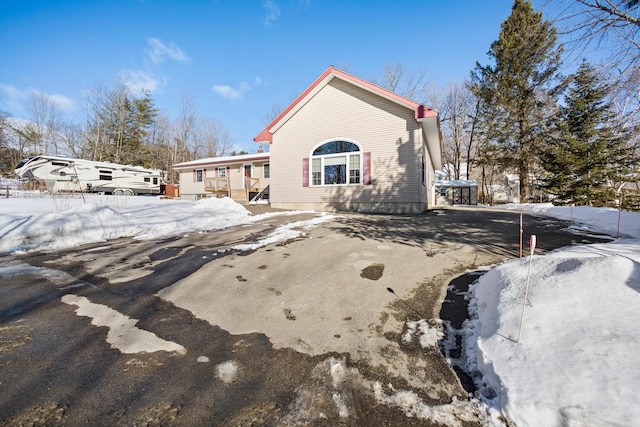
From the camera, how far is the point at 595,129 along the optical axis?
51.3 feet

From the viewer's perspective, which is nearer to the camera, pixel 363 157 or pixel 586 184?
pixel 363 157

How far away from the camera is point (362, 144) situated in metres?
10.9

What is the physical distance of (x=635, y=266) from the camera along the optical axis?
7.85 ft

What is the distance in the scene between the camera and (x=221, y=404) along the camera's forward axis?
1764mm

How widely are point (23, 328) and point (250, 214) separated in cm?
808

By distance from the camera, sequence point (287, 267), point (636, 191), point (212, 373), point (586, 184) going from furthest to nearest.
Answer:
point (586, 184) → point (636, 191) → point (287, 267) → point (212, 373)

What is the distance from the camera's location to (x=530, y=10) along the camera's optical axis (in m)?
18.2

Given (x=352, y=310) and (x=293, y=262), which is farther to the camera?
(x=293, y=262)

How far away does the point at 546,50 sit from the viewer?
18094 mm

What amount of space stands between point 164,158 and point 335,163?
32.1m

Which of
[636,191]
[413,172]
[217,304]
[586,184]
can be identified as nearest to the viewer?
[217,304]

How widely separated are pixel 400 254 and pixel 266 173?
48.3ft

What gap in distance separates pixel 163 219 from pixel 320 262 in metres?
6.32

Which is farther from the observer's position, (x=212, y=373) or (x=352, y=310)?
(x=352, y=310)

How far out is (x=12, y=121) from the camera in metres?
30.5

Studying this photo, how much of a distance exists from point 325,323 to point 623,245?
15.1 feet

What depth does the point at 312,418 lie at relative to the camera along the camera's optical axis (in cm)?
164

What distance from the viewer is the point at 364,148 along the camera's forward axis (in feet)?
35.8

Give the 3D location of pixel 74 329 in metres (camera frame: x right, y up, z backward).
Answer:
(-2.53, -1.20, -2.66)

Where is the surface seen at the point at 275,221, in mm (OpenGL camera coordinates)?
(-1536, -276, -8898)

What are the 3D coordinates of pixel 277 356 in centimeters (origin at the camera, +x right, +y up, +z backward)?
(-38, -127, -229)

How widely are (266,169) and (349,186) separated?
8.66 meters
